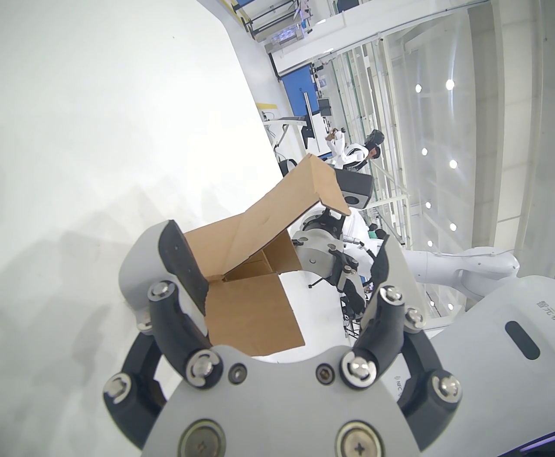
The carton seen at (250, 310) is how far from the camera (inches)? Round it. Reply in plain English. The range from the camera to the carton seen at (250, 310) is 6 inches.
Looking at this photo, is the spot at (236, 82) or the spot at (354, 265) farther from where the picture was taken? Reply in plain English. Of the spot at (236, 82) and the spot at (354, 265), the one sitting further away is the spot at (236, 82).
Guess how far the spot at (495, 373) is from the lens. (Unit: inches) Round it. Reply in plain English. The distance between the camera and the spot at (495, 373) comes out to 11 inches.
